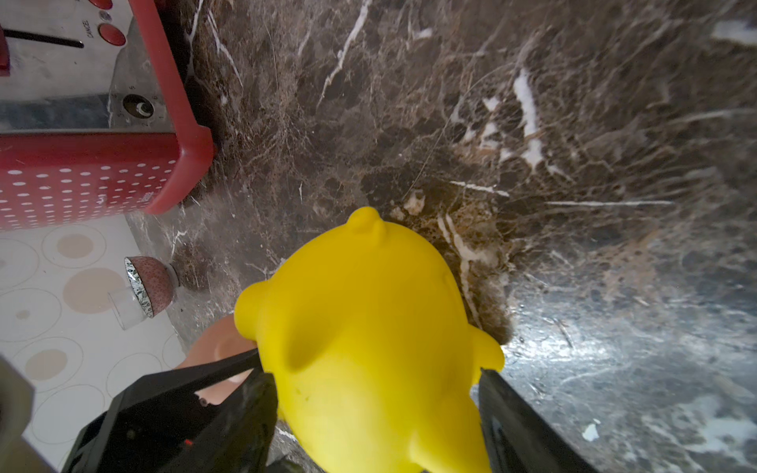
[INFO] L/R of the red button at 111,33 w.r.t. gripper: left
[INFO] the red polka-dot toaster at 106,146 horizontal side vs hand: left
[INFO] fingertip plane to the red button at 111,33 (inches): 8.1
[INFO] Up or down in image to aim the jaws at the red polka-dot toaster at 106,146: up
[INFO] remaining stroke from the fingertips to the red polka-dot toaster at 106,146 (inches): 6.2
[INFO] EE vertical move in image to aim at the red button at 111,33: up
